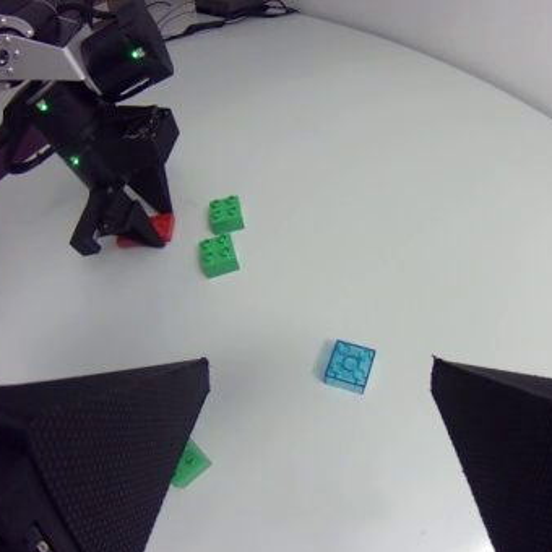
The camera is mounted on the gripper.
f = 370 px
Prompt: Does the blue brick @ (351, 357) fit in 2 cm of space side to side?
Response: Nope

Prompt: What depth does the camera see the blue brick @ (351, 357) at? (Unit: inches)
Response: The camera is 10.5 in from the blue brick @ (351, 357).

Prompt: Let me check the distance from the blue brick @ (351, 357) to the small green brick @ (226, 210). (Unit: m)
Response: 0.192 m or so.

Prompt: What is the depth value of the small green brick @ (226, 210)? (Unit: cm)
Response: Estimated at 35.5 cm.

